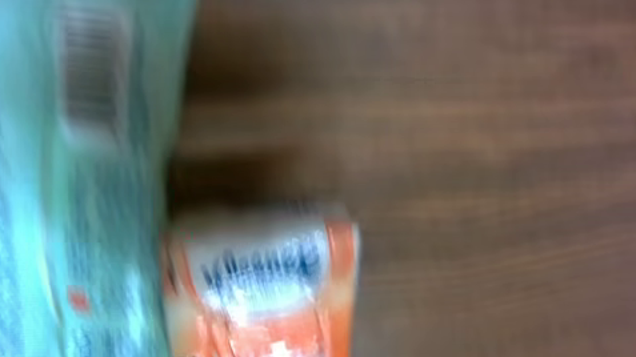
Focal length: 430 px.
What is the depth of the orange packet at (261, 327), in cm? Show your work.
Actual size ≈ 4.7 cm
Edge pixels: (168, 327), (351, 327)
Size in pixels = 351 - 168 = 183 px
Depth = focal length × actual size / size in pixels = 430 × 4.7 / 183 = 11.0 cm
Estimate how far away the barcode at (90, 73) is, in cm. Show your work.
Actual size ≈ 1.4 cm
Edge pixels: (62, 73), (127, 73)
Size in pixels = 127 - 62 = 65 px
Depth = focal length × actual size / size in pixels = 430 × 1.4 / 65 = 9.3 cm
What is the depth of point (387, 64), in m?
0.12
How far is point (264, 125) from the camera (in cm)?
12.4
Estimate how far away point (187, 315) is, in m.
0.11
